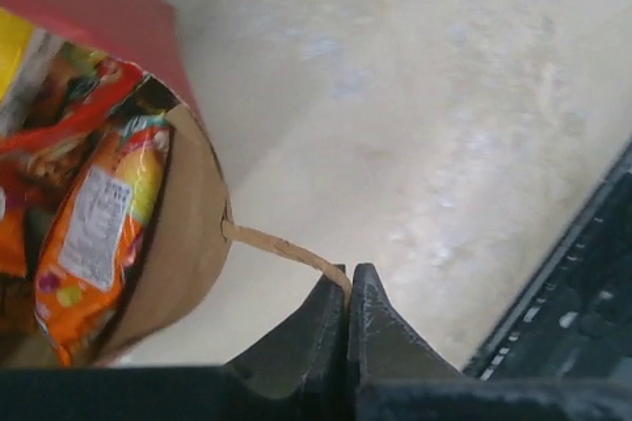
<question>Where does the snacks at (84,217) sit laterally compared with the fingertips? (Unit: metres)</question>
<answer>left by 0.141 m</answer>
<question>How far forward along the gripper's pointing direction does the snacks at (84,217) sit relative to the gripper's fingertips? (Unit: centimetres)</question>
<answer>8.1 cm</answer>
